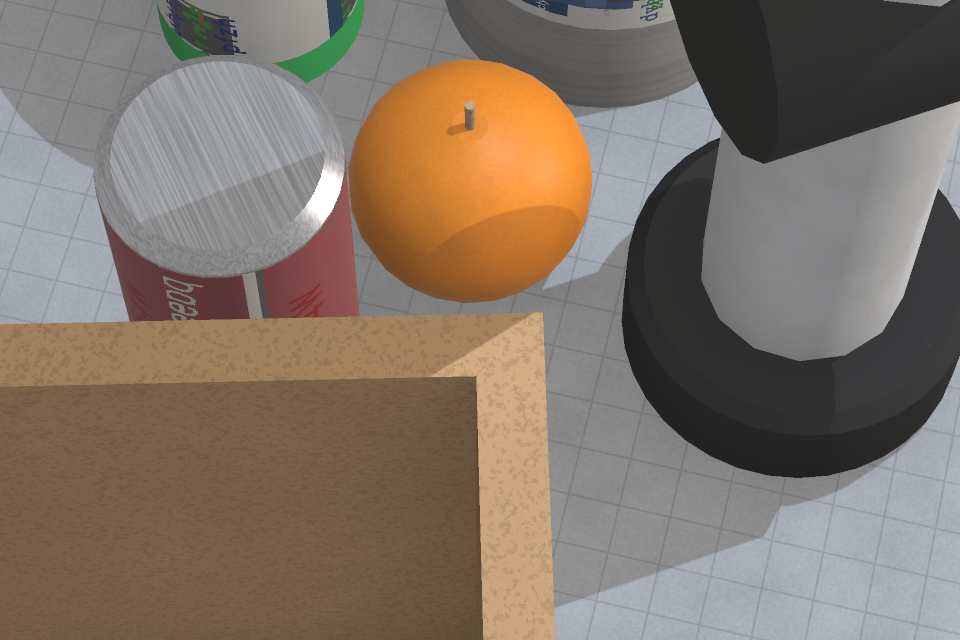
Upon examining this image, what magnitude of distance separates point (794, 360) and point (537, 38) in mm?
112

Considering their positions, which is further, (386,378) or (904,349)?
(904,349)

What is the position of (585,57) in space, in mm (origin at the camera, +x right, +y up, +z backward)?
(27, 68, -714)

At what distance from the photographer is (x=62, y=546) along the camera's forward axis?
592 mm

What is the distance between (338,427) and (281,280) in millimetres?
54

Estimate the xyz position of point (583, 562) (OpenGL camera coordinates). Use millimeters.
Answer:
(26, -60, -682)

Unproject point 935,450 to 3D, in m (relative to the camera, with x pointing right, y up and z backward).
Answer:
(0.115, -0.033, -0.694)

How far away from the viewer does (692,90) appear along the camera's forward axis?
0.739m

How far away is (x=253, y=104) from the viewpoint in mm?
583

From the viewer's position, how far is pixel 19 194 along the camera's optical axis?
0.725 meters

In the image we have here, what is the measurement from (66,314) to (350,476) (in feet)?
0.570

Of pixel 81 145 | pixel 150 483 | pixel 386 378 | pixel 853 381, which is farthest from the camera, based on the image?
pixel 81 145

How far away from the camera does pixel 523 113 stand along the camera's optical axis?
674 mm

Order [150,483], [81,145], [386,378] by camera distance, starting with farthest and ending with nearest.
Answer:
[81,145], [150,483], [386,378]

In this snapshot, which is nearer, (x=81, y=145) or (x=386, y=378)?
(x=386, y=378)

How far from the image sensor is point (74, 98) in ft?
2.421

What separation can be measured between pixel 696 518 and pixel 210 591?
0.436ft

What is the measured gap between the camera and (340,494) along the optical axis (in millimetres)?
569

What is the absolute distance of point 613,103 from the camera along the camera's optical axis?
735 millimetres

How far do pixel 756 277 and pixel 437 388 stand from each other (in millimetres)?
139

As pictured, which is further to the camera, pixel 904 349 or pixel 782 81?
pixel 904 349

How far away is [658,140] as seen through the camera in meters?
0.733

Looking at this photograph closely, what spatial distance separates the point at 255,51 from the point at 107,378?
21.8 cm
